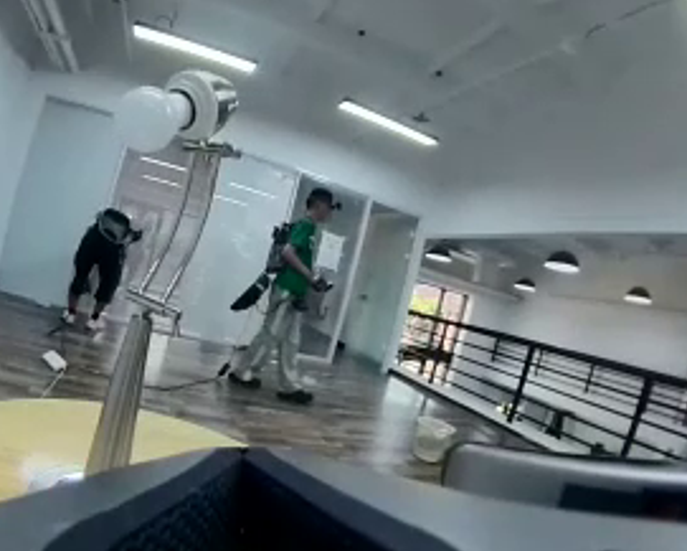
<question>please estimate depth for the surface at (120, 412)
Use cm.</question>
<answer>around 28.7 centimetres</answer>
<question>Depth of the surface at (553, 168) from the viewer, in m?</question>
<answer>around 4.278 metres</answer>
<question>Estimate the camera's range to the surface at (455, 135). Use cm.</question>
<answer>around 561.9 centimetres</answer>
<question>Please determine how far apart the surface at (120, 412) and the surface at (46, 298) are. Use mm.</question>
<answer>around 4567 millimetres</answer>
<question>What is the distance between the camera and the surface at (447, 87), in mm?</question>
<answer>around 4625 millimetres</answer>
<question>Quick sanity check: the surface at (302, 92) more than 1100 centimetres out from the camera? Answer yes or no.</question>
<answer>no</answer>
